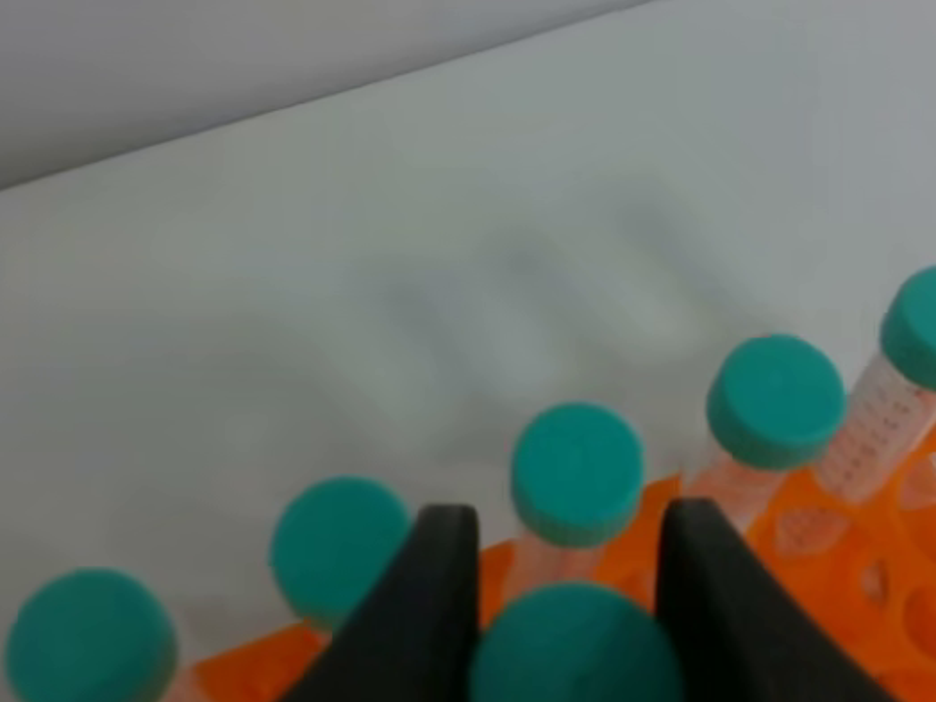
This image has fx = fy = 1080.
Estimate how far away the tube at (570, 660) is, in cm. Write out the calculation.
Actual size: about 1.8 cm
Edges: (474, 660), (674, 660)
Apparent size = 674 - 474 = 200 px
Depth = focal length * actual size / apparent size = 1080 * 1.8 / 200 = 9.7 cm
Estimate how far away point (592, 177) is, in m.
0.385
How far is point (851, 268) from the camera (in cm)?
36.2
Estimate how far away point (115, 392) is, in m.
0.333
